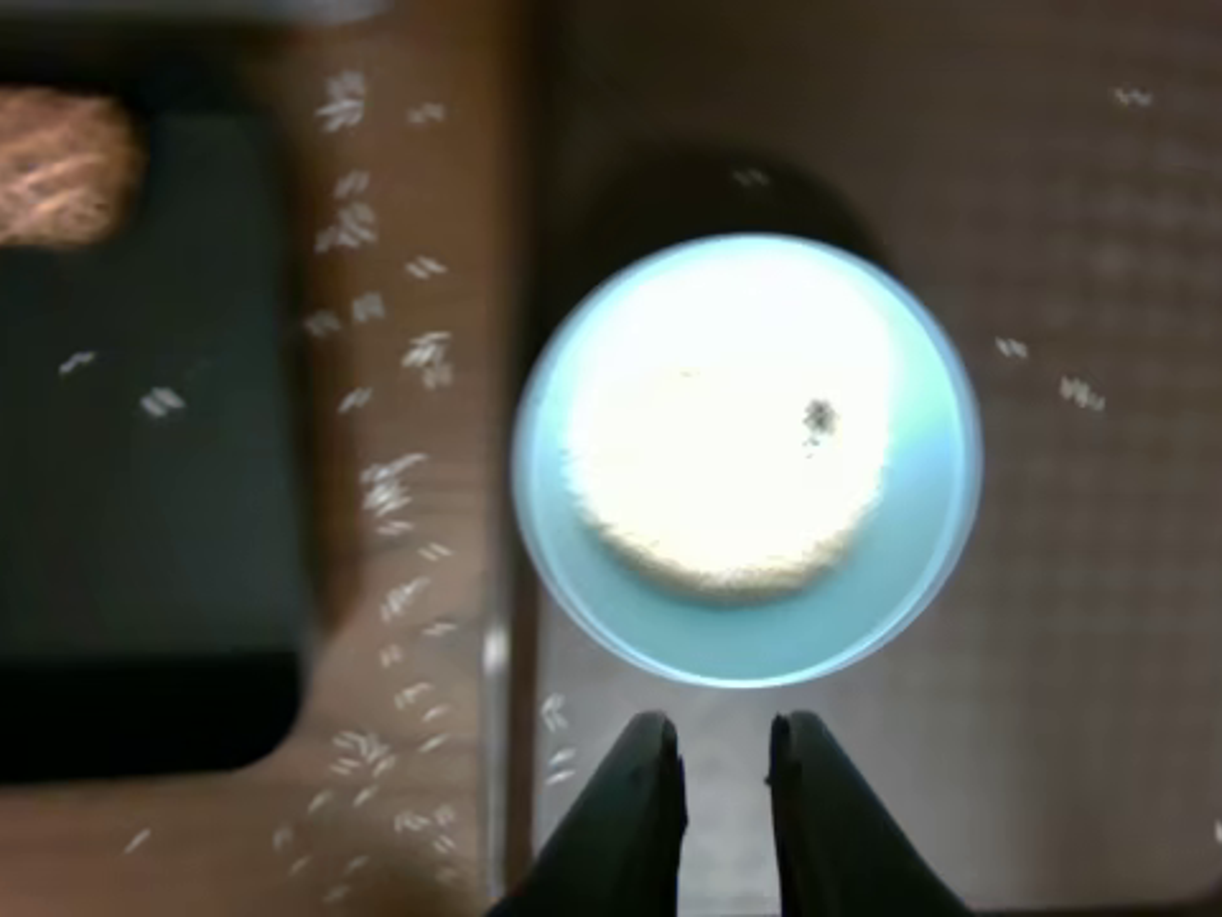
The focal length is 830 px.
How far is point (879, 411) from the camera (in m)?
0.246
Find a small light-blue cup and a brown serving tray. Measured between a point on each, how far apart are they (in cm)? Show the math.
Small light-blue cup: at (790, 638), depth ~ 25.1 cm
Brown serving tray: at (1123, 174), depth ~ 26.9 cm
Difference in the image plane ~ 18.4 cm
Depth difference = 26.9 - 25.1 = 1.8 cm
Distance = sqrt(difference in the image plane**2 + depth difference**2) = sqrt(18.4**2 + 1.8**2) = 18.5 cm
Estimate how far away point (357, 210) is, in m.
0.239
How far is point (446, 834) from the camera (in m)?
0.269
